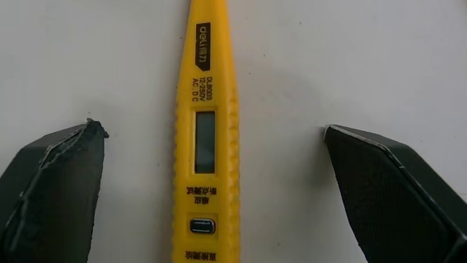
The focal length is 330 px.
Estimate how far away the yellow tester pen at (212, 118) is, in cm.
9.0
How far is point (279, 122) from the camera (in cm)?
9.7
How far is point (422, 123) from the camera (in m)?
0.10
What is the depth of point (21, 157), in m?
0.07
